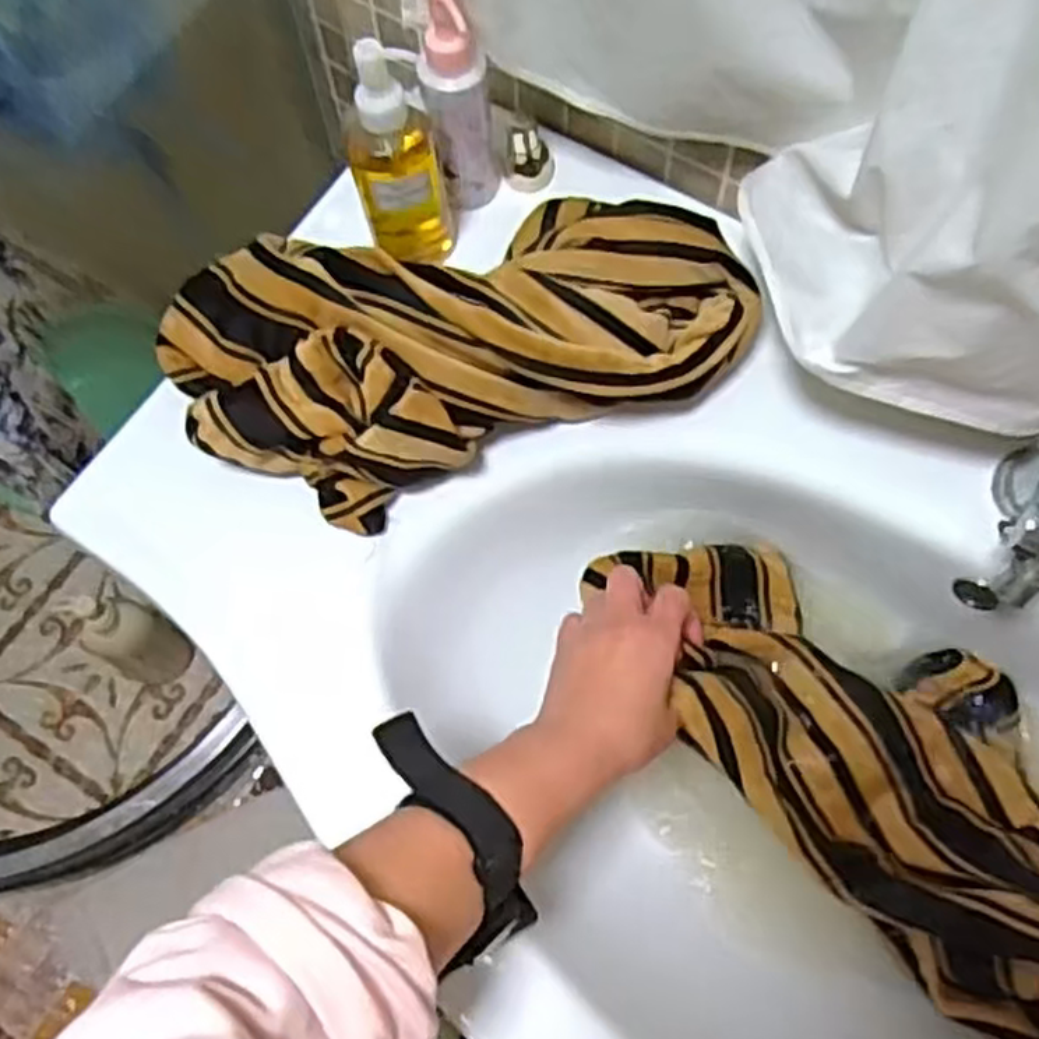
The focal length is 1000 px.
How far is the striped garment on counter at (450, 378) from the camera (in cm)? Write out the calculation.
Endpoints: (192, 443), (715, 219)
Physical size ≈ 33.6 cm
Size in the image = √((715 − 192)² + (443 − 219)²) = 569 px
Distance from the camera = focal length × physical size / size in the image = 1000 × 33.6 / 569 = 59.1 cm
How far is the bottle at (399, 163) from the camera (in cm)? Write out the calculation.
Endpoints: (366, 36), (419, 262)
Physical size ≈ 13.8 cm
Size in the image = √((419 − 366)² + (262 − 36)²) = 232 px
Distance from the camera = focal length × physical size / size in the image = 1000 × 13.8 / 232 = 59.5 cm
